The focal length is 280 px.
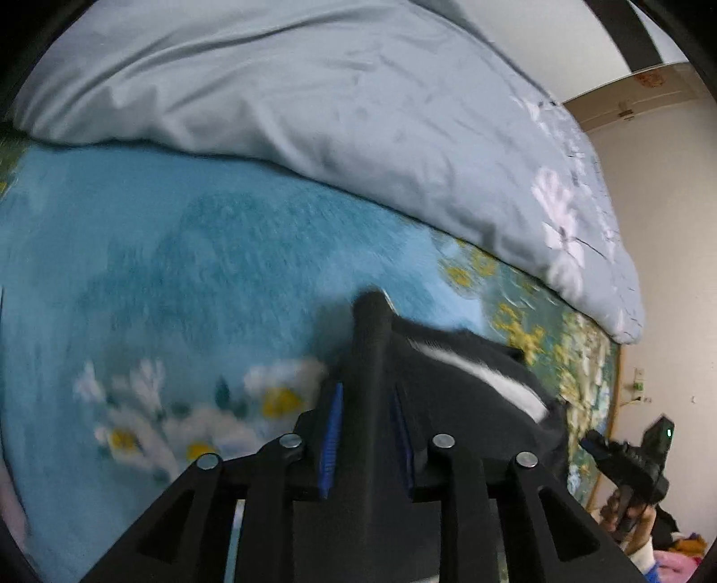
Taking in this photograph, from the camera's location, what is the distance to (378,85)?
0.222 metres

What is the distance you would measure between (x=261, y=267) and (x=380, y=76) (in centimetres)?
24.0

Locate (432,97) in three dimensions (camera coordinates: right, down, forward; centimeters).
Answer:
(9.3, -25.4, 26.0)

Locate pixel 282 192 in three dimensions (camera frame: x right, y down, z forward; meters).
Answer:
(-0.064, -0.096, 0.218)

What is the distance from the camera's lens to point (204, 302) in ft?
0.588

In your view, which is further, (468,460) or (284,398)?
(284,398)

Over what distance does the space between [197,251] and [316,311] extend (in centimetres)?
10.5

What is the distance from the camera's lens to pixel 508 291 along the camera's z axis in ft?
1.045

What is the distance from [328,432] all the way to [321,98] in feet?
0.819

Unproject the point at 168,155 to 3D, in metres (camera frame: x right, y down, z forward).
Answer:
(-0.157, -0.124, 0.166)

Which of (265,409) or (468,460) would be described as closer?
(468,460)

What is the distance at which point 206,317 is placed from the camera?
0.587ft

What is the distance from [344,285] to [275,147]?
0.132m

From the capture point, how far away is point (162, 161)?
16.3cm

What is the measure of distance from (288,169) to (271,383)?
0.180 metres

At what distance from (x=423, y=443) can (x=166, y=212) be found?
221 millimetres

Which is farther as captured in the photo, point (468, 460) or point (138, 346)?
point (138, 346)

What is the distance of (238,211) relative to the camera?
0.197 m

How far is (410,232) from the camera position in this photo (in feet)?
0.889

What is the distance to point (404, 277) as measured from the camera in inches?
10.10

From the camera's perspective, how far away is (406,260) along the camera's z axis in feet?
0.858
